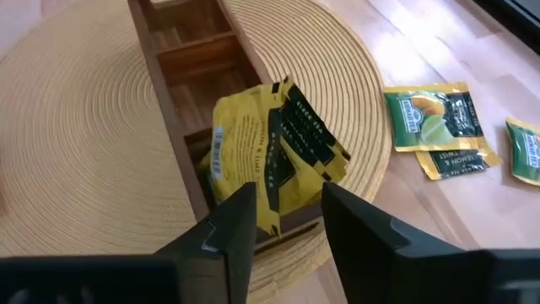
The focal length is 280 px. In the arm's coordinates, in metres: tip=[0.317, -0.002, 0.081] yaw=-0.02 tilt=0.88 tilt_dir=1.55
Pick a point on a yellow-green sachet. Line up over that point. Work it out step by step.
Yellow-green sachet: at (268, 152)
Going straight down, the gripper lands at: (290, 220)
Offset right in the image ~ -0.010 m
Offset up in the image ~ 0.022 m
Image right, in the arm's axes = (cos(yaw), sin(yaw)) = (cos(-0.02), sin(-0.02)) = (1.000, -0.020)
Image up, in the arm's axes = (-sin(yaw), cos(yaw)) = (0.020, 1.000)
Move = offset right * image right + offset up * image up = -0.010 * (1.000, -0.020) + 0.022 * (0.020, 1.000) = (-0.010, 0.022) m
Target = tip + move = (0.317, -0.002) + (-0.010, 0.022) = (0.307, 0.020) m
Distance to move = sqrt((-0.010)**2 + 0.022**2) = 0.024 m
Lined up before moving (within 0.02 m)? 0.024 >= 0.02, so no
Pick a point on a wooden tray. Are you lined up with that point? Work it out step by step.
Wooden tray: at (181, 51)
Going straight down, the gripper lands at: (290, 220)
Offset right in the image ~ -0.079 m
Offset up in the image ~ 0.135 m
Image right, in the arm's axes = (cos(yaw), sin(yaw)) = (cos(-0.02), sin(-0.02)) = (1.000, -0.020)
Image up, in the arm's axes = (-sin(yaw), cos(yaw)) = (0.020, 1.000)
Move = offset right * image right + offset up * image up = -0.079 * (1.000, -0.020) + 0.135 * (0.020, 1.000) = (-0.076, 0.137) m
Target = tip + move = (0.317, -0.002) + (-0.076, 0.137) = (0.241, 0.135) m
Distance to move = sqrt((-0.076)**2 + 0.137**2) = 0.157 m
Lined up (within 0.02 m)? 0.157 >= 0.02, so no
